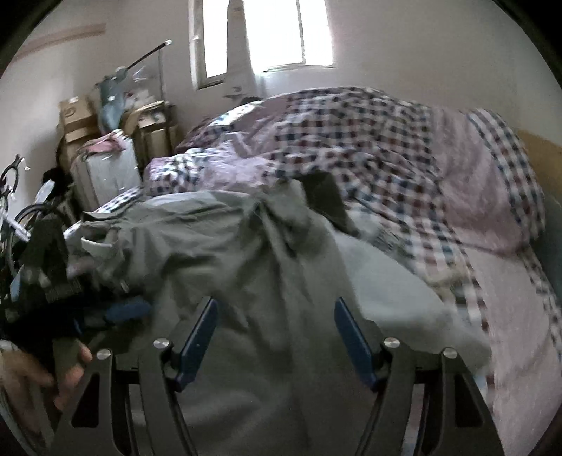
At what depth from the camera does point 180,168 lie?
0.695 m

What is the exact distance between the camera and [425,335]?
123 millimetres

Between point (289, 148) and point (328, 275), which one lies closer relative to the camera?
point (328, 275)

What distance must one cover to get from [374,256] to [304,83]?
1.142 m

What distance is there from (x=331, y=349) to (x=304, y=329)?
27mm

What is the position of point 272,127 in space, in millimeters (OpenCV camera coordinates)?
(-18, -413, 693)

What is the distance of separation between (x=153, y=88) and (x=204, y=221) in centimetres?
162.4

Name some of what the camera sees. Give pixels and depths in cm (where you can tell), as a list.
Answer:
- bright window (267,31)
- bed stand cardboard boxes (75,119)
- pale suitcase (105,175): 95.0 cm

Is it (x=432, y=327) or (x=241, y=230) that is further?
(x=241, y=230)

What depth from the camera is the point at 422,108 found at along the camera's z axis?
0.576 meters

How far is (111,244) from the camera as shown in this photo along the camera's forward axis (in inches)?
10.74

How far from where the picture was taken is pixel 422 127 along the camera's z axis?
1.865 ft

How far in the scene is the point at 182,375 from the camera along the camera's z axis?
6.2cm

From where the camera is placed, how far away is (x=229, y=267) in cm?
26.5

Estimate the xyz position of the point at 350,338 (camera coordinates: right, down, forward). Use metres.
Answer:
(0.033, 0.044, 0.088)

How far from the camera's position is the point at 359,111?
62.1cm

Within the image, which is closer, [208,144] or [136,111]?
[208,144]

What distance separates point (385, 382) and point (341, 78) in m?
1.256
